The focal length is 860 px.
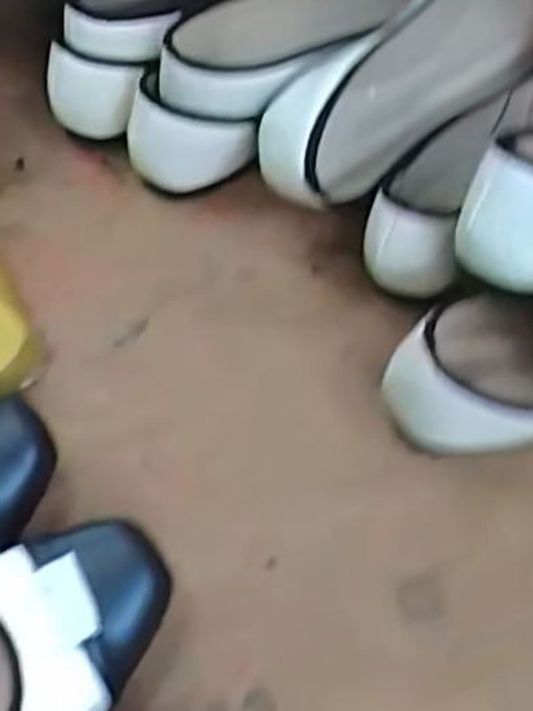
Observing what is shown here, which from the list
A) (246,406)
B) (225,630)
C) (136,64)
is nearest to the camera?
(225,630)

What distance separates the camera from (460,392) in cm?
37.4

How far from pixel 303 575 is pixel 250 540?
0.029 metres

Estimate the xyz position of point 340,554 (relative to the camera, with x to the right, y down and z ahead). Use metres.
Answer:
(0.034, 0.090, 0.395)

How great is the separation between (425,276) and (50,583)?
22.2 centimetres

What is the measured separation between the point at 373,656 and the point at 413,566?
4.2cm

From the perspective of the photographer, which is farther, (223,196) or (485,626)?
(223,196)

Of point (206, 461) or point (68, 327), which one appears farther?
point (68, 327)

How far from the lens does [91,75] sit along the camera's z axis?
0.470 meters

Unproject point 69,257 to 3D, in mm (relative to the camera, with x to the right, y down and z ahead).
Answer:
(-111, -55, 489)

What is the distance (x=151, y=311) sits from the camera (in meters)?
0.465

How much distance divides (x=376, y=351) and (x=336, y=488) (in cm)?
7.9

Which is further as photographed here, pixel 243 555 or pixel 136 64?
pixel 136 64

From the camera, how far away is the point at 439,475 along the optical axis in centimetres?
40.6

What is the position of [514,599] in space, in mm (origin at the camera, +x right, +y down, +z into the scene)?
(110, 108, 384)

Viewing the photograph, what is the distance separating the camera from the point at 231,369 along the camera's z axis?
44.4cm

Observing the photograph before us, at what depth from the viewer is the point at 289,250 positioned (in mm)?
478

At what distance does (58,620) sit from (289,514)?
11.0 centimetres

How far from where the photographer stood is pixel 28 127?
534 mm

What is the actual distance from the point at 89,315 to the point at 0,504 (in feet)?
0.396

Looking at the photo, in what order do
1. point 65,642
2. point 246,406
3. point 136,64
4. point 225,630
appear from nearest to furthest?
1. point 65,642
2. point 225,630
3. point 246,406
4. point 136,64

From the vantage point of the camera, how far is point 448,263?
41.7 cm

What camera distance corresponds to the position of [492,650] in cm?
37.5
